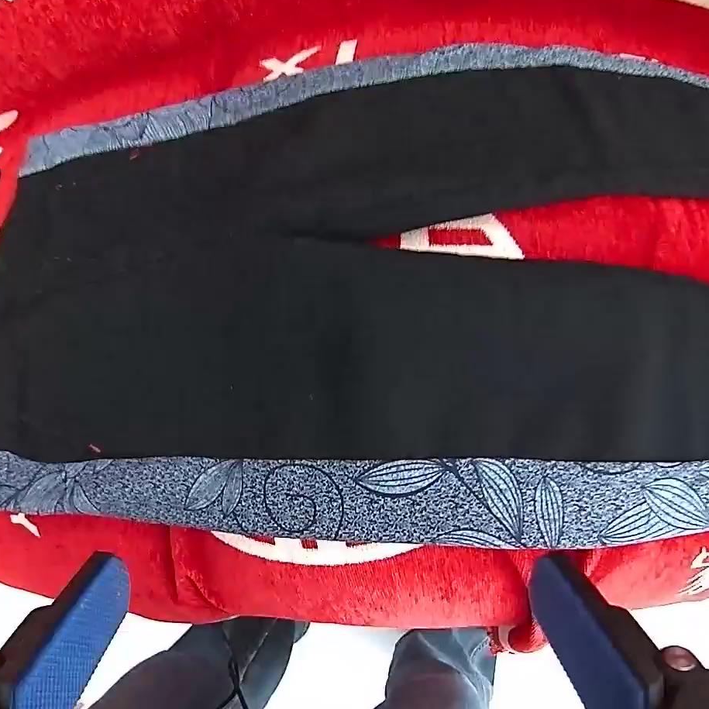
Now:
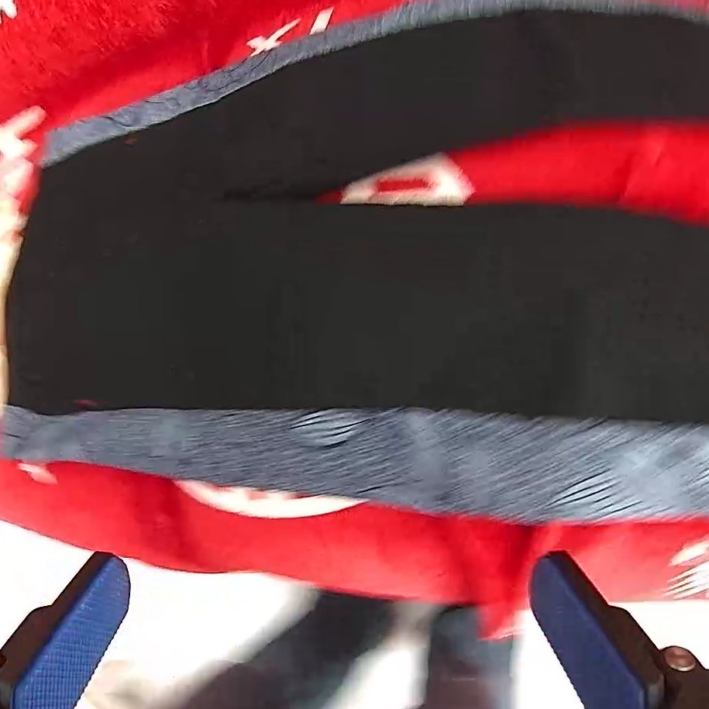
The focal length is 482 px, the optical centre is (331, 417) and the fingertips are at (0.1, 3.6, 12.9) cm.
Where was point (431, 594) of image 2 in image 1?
[488, 622]
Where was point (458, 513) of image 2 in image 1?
[529, 547]
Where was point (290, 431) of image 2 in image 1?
[358, 481]
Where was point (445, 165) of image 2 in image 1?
[500, 220]
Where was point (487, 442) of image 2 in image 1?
[553, 484]
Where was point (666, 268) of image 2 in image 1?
[694, 326]
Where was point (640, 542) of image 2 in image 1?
[658, 557]
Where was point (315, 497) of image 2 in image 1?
[382, 543]
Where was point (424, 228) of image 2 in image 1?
[482, 282]
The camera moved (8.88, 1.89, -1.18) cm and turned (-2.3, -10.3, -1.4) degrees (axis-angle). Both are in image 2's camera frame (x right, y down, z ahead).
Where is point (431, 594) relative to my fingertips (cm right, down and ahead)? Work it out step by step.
Same point in image 1: (488, 622)
Lens distortion: large, but it mostly cancels out here
With the camera's turn undone = (488, 622) rotated by (2.3, 10.3, 1.4) degrees = (582, 620)
Shift in x = 582 - 431 = 151 px
Pixels from centre = 582 - 331 = 251 px
Depth = (focal length · move right - pixels from centre · move ahead) / shift = (482 · 8.88 - 251 · (-1.18)) / 151 = (4280.16 - (-296.18)) / 151 = 4576.34 / 151 = 30.3 cm
Right of the camera ≈ 6.7 cm
Down from the camera ≈ 11.8 cm
From the fingertips = (right, down, depth) - fingertips = (6.7, 11.8, 30.3) - (0.1, 3.6, 12.9) = (6.6, 8.2, 17.4) cm
Is that point where the fingertips would close? no
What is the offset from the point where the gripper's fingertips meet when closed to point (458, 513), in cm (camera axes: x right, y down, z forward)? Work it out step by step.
Same point in image 1: (529, 547)
Lens distortion: too large to triangulate
Depth by eye ≈ 24.8 cm
Right of the camera ≈ 6.8 cm
Down from the camera ≈ 5.1 cm
From the fingertips = (right, down, depth) - fingertips = (6.8, 5.1, 24.8) - (0.1, 3.6, 12.9) = (6.7, 1.5, 11.9) cm
Is that point where the fingertips would close? no
